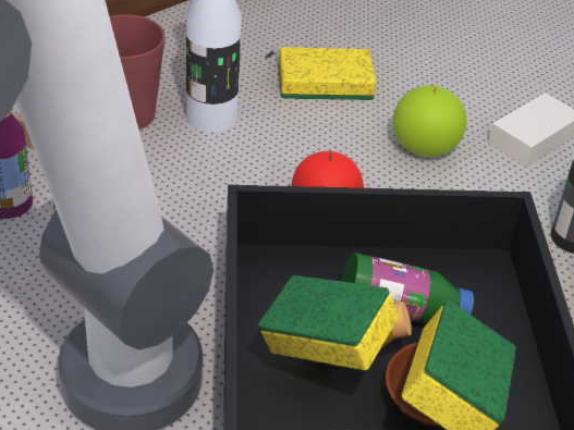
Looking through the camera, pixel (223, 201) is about 1122 mm away.
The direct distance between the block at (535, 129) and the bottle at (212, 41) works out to 381 mm.
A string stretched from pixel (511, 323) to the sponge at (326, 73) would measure 407 mm.
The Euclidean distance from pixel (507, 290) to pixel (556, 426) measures 163 mm.
